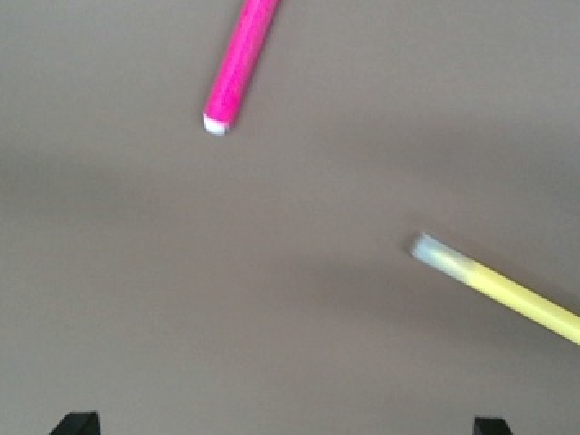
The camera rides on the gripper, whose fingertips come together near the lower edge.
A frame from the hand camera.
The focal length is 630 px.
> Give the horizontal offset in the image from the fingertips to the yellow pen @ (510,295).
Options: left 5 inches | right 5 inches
right 5 inches
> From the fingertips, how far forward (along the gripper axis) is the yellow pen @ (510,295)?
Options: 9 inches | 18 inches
9 inches
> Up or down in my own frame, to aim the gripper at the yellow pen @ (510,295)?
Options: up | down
down
